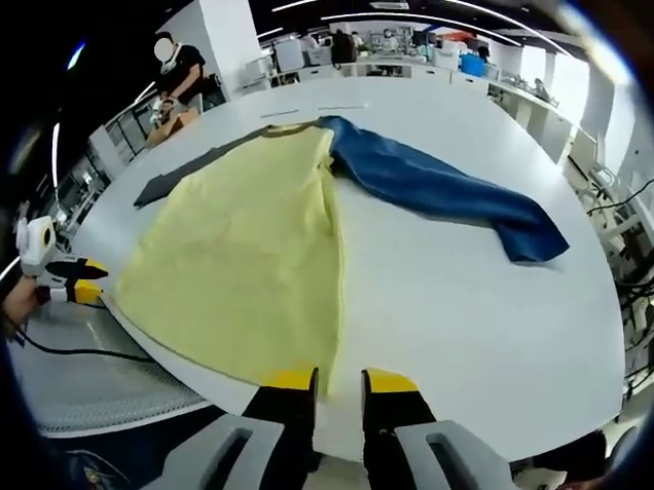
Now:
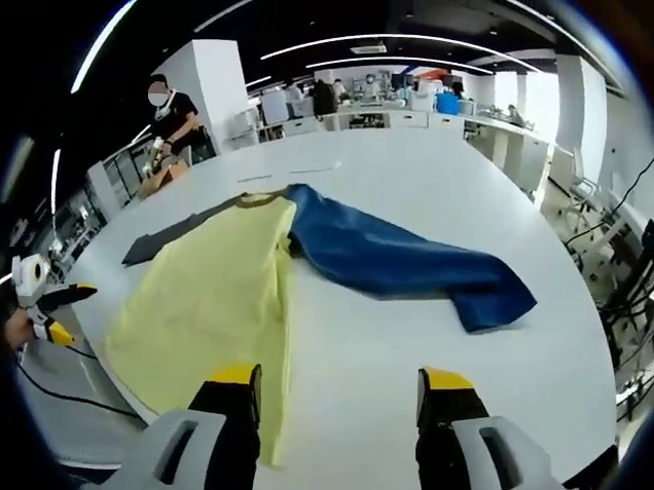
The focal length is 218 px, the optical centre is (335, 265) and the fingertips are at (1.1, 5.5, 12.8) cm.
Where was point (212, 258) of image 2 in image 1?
[241, 182]
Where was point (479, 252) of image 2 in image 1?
[517, 193]
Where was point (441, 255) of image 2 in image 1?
[483, 188]
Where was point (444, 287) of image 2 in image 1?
[488, 217]
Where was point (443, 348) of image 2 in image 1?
[492, 273]
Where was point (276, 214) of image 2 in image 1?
[311, 140]
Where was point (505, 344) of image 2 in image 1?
[545, 279]
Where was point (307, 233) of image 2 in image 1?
[350, 154]
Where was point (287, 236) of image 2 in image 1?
[330, 155]
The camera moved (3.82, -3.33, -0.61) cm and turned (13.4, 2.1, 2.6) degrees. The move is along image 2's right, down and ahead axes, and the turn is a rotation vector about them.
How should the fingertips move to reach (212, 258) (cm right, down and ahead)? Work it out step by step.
Same point in image 1: (241, 182)
Lens distortion: too large to triangulate
Depth ~ 27.6 cm
Right of the camera ~ -17.7 cm
Down from the camera ~ -1.1 cm
Offset = (right, down, depth) - fingertips = (-17.7, -1.1, 27.6) - (1.1, 5.5, 12.8) = (-18.8, -6.6, 14.8) cm
Between the fingers? no
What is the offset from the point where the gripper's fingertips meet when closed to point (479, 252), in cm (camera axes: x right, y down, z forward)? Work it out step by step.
Same point in image 1: (517, 193)
Lens distortion: too large to triangulate
Depth ~ 20.3 cm
Right of the camera ~ 15.9 cm
Down from the camera ~ -1.5 cm
Offset = (right, down, depth) - fingertips = (15.9, -1.5, 20.3) - (1.1, 5.5, 12.8) = (14.8, -7.0, 7.5) cm
Between the fingers? no
